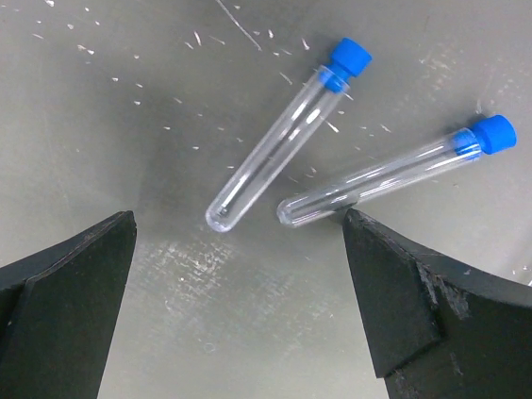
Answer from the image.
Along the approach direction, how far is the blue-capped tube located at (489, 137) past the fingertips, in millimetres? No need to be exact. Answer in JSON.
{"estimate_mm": 14}
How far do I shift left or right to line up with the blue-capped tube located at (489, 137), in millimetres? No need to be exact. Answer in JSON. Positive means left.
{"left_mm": -91}
